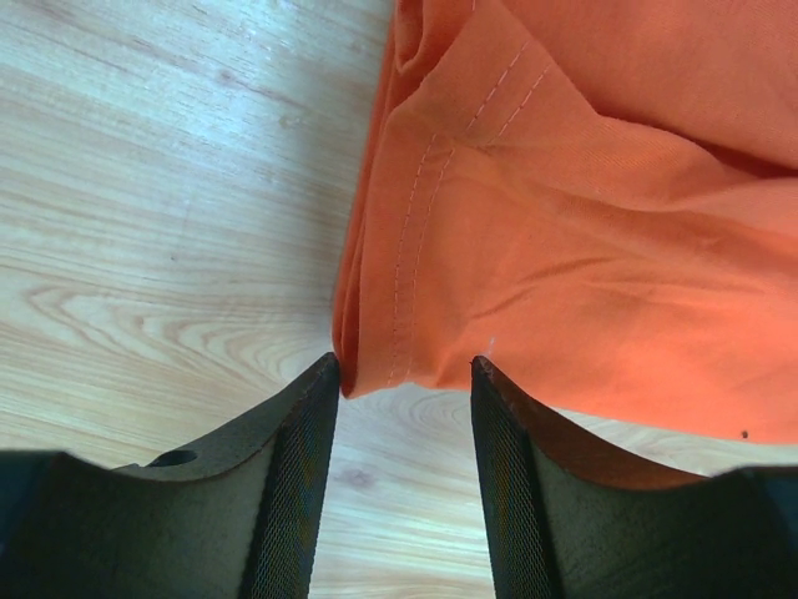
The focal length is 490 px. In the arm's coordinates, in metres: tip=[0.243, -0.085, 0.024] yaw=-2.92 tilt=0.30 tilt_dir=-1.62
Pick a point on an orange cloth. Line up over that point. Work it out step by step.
Orange cloth: at (575, 215)
Where the gripper would land: (402, 361)
Gap right in the picture ≈ 0.047 m
Gap up in the picture ≈ 0.048 m
Picture right, in the arm's axes = (cos(yaw), sin(yaw)) = (cos(-2.92), sin(-2.92)) = (-0.976, -0.220)
Picture up, in the arm's axes = (-sin(yaw), cos(yaw)) = (0.220, -0.976)
Move = gap right × picture right + gap up × picture up = 0.047 × (-0.976, -0.220) + 0.048 × (0.220, -0.976) = (-0.035, -0.057) m
Target = tip + move = (0.243, -0.085) + (-0.035, -0.057) = (0.208, -0.142) m
Length of the move = √((-0.035)² + (-0.057)²) = 0.067 m
Lined up to begin with (within 0.02 m)? 0.067 ≥ 0.02, so no
